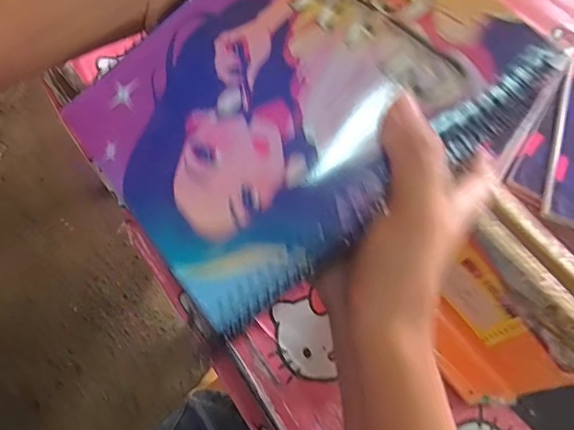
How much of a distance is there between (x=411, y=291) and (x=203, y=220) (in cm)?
10.2

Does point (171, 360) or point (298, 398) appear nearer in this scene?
point (298, 398)

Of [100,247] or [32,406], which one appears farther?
[100,247]

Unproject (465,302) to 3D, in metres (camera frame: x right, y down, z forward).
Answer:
(0.124, 0.062, 0.355)

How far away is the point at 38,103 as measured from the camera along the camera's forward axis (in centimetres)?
142.1

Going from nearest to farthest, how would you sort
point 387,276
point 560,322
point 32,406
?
1. point 387,276
2. point 560,322
3. point 32,406

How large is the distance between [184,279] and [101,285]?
3.614 feet

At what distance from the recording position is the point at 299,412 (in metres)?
0.354

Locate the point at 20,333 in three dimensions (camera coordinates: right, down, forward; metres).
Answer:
(-0.702, 0.313, 1.141)

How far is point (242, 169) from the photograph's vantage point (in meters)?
0.228

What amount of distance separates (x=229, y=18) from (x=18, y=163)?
1.389m

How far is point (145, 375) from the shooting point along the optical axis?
3.702 feet

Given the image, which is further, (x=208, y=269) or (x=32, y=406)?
(x=32, y=406)

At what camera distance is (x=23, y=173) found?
4.416 feet

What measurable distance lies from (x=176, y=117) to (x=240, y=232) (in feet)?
0.232

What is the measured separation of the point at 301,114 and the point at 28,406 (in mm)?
1193

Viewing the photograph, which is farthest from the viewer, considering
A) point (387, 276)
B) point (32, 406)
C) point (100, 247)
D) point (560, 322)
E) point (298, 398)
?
point (100, 247)

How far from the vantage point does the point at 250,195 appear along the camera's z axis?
0.740 feet

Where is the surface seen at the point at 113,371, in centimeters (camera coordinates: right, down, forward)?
(-44.4, 39.6, 113.5)

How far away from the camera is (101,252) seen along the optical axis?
1.261 m

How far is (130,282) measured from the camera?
1.225m

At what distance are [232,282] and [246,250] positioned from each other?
1.7 cm

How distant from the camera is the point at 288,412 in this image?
0.353 m
